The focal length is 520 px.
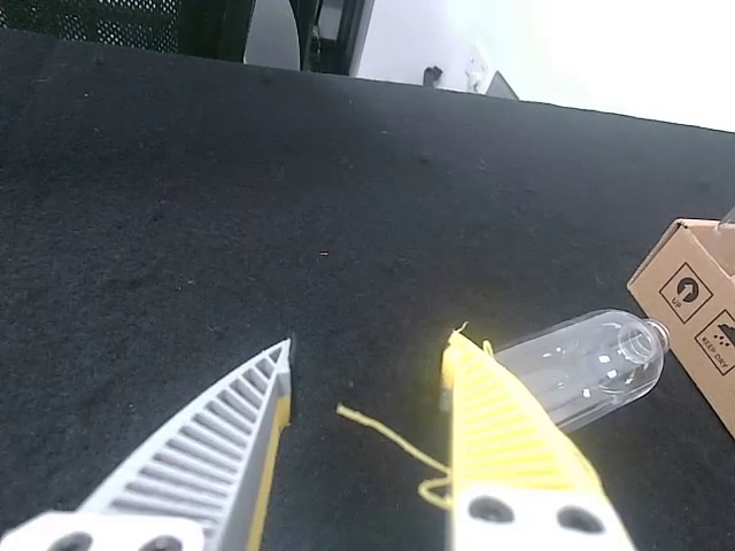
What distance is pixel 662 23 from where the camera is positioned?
0.882m

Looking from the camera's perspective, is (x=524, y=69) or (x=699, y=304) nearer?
(x=699, y=304)

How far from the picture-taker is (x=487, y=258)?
298 millimetres

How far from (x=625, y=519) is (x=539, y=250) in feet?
0.506

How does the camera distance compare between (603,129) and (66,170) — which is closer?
(66,170)

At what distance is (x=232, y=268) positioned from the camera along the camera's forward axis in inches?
9.83

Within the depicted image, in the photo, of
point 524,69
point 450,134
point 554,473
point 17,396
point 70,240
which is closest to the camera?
point 554,473

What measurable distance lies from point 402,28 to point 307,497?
1735mm

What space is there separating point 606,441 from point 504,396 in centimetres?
15.2

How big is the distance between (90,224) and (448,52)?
1668 mm

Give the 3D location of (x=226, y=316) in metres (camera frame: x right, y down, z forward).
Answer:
(-0.056, 0.021, 0.230)

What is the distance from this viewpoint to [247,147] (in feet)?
1.046

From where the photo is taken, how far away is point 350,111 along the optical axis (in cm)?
37.7

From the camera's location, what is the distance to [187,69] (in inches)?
14.35

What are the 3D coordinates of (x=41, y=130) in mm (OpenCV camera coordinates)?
(-171, -76, 287)

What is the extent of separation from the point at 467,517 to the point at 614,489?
0.176m

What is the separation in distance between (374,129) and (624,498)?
265mm

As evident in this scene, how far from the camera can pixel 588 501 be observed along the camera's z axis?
0.076 metres

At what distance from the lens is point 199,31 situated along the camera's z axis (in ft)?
1.384

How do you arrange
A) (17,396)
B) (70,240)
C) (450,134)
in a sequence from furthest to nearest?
(450,134), (70,240), (17,396)

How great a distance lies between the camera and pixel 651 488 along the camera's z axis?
0.714 feet

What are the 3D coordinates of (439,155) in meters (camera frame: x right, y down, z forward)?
(0.060, -0.079, 0.363)

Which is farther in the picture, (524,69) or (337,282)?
(524,69)
